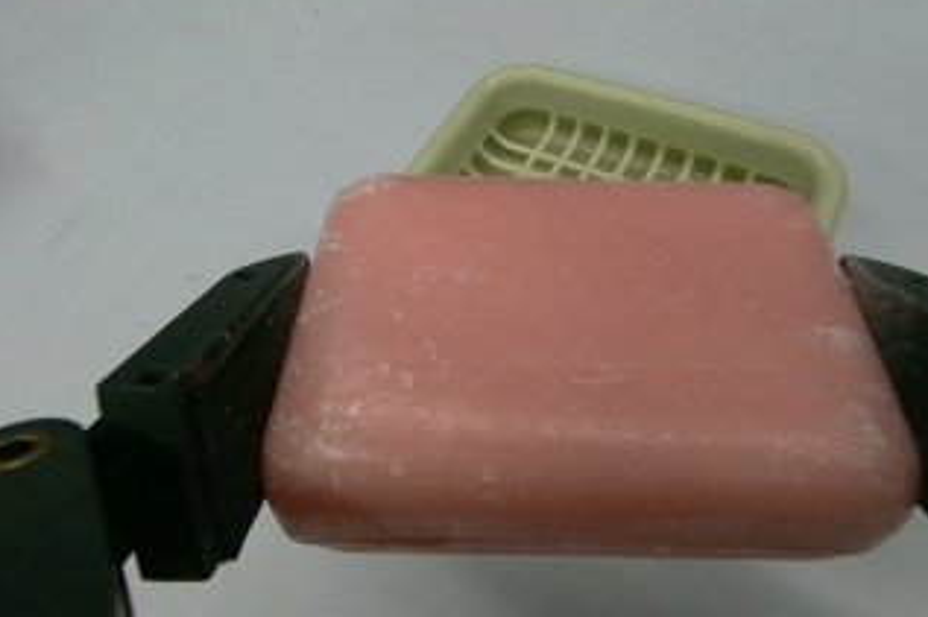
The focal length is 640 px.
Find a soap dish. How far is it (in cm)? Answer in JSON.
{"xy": [545, 124], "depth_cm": 22.5}
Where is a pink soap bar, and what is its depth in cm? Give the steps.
Location: (584, 381)
Edge pixels: (287, 360), (881, 373)
Size in pixels = sqrt((881 - 287)**2 + (373 - 360)**2) = 594 px
Actual size ~ 7.2 cm
Distance from the camera = focal length * actual size / size in pixels = 640 * 7.2 / 594 = 7.8 cm
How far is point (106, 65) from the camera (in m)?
0.314
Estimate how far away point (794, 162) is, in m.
0.184
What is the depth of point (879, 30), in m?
0.251
